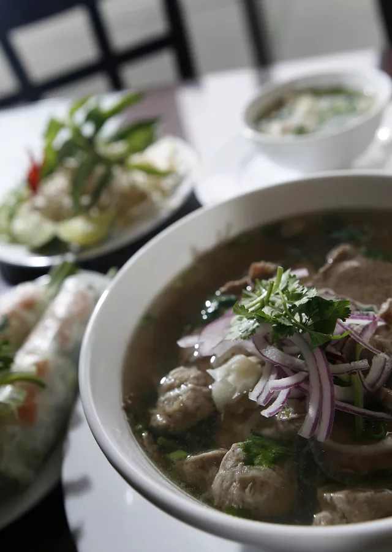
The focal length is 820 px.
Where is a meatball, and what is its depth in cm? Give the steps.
Pixel: (255, 486)
Edges: (215, 478), (297, 494)
Size in the image = sqrt((297 - 215)^2 + (494 - 478)^2) = 84 px
Actual size ≈ 3.4 cm
Distance from the camera = focal length * actual size / size in the image = 820 * 3.4 / 84 = 33.2 cm
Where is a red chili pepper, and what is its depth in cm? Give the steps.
Pixel: (33, 174)
Edges: (31, 153), (33, 193)
Size in the image = sqrt((33 - 31)^2 + (193 - 153)^2) = 40 px
Actual size ≈ 3.6 cm
Distance from the camera = focal length * actual size / size in the image = 820 * 3.6 / 40 = 73.8 cm
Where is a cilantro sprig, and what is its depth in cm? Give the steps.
Pixel: (287, 310)
Edges: (233, 307), (350, 313)
Size in the image = sqrt((350 - 233)^2 + (313 - 307)^2) = 117 px
Actual size ≈ 4.9 cm
Distance from the camera = focal length * actual size / size in the image = 820 * 4.9 / 117 = 34.3 cm
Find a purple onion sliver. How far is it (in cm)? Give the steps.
Pixel: (313, 388)
Edges: (301, 336), (313, 434)
Size in the image = sqrt((313 - 301)^2 + (434 - 336)^2) = 99 px
Actual size ≈ 4.0 cm
Distance from the camera = focal length * actual size / size in the image = 820 * 4.0 / 99 = 33.1 cm
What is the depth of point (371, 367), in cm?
34.2
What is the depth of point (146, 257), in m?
0.419
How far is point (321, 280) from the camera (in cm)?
41.2
